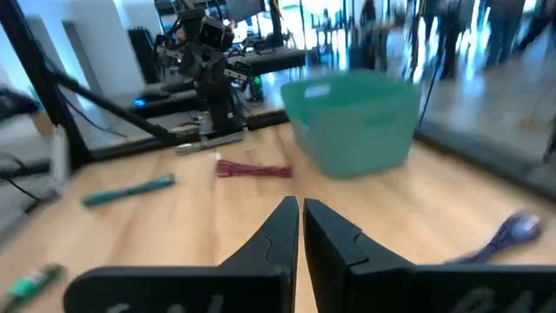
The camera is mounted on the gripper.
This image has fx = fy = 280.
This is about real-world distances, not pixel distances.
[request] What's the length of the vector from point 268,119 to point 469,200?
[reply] 50.8 cm
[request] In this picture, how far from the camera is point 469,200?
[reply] 35.6 cm
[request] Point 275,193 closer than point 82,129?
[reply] yes
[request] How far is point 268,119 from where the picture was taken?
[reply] 76.0 cm
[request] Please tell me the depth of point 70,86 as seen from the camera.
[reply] 63.0 cm
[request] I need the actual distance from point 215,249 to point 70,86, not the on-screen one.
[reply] 55.0 cm
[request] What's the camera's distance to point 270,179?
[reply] 48.6 cm
